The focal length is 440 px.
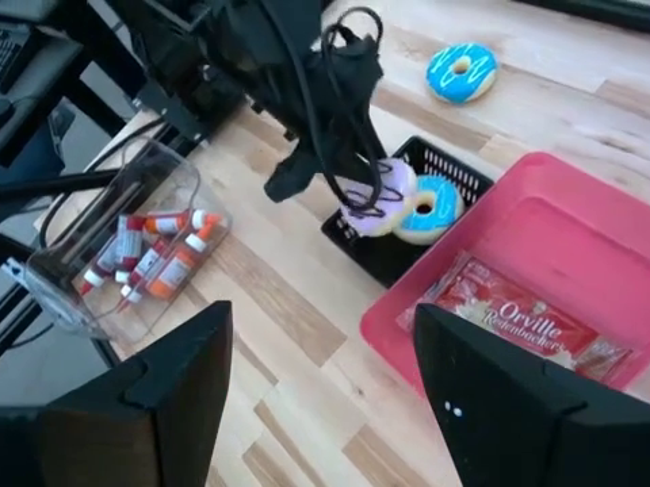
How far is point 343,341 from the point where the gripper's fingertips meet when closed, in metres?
0.40

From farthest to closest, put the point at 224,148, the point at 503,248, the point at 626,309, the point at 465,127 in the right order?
the point at 224,148 > the point at 465,127 > the point at 503,248 > the point at 626,309

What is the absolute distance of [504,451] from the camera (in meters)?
0.07

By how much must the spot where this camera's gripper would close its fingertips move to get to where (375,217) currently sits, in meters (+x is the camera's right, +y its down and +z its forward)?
(0.048, -0.045, 0.324)

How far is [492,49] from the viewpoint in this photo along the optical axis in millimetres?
605

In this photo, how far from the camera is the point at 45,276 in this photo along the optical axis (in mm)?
601

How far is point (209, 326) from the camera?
8.8cm

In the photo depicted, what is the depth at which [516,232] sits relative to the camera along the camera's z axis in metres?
0.49

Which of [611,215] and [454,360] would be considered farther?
[611,215]

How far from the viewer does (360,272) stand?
0.53 metres

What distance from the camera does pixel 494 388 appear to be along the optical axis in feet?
0.24

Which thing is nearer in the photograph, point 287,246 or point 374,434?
point 374,434

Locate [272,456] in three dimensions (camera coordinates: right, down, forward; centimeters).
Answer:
(-5.7, 23.0, 46.9)

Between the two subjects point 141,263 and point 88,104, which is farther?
point 88,104

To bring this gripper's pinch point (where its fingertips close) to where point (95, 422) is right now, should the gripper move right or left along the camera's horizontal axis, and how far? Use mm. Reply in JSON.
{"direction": "left", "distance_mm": 24}

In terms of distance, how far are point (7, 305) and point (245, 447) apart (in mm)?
485

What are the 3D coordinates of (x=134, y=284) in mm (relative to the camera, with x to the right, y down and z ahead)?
(-263, 57, 585)

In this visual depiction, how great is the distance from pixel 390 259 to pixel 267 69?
24.7 centimetres

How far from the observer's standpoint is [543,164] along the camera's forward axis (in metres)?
0.46

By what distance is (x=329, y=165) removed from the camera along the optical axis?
0.41 meters

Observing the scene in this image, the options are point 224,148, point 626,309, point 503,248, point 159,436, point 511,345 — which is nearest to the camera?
point 159,436

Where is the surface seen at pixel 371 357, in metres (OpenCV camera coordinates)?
(0.049, 0.124, 0.483)

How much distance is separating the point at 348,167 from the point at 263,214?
0.711ft

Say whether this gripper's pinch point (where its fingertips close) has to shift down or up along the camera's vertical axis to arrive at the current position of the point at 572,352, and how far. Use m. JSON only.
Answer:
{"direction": "down", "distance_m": 0.077}

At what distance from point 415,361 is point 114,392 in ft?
1.42

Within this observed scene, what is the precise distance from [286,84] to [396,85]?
309mm

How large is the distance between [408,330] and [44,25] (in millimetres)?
924
